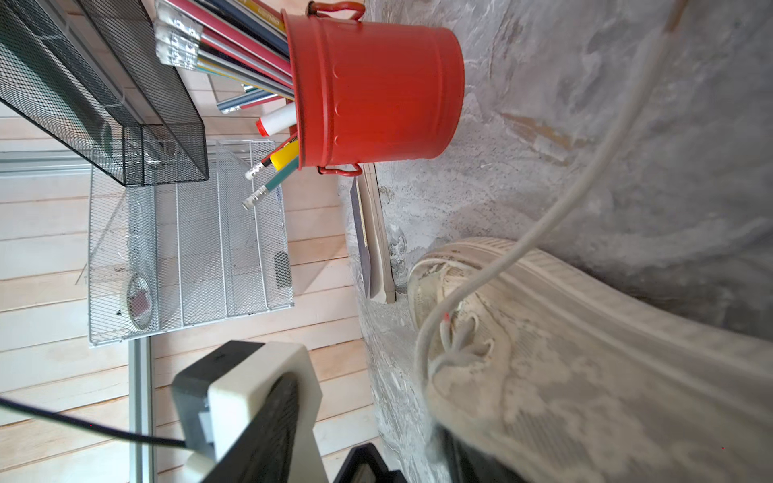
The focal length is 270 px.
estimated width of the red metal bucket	11 centimeters.
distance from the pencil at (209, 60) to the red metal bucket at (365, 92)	9 centimeters.
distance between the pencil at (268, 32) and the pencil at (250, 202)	10 centimeters.
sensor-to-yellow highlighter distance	21 centimeters.
